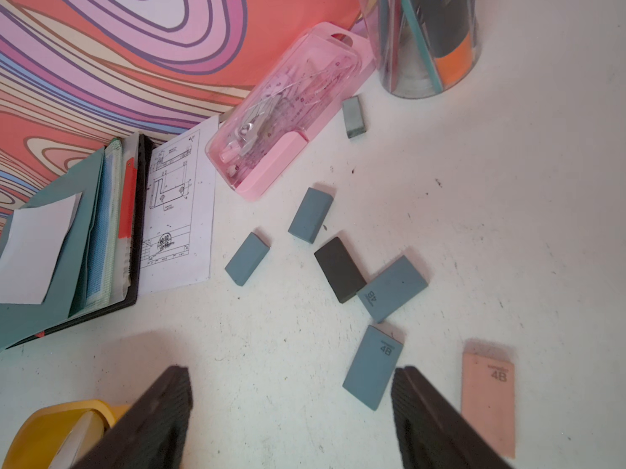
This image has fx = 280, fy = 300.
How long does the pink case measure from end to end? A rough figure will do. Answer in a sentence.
The real-world length of the pink case comes to approximately 21 cm.
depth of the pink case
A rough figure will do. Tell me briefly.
The camera depth at the pink case is 31 cm.
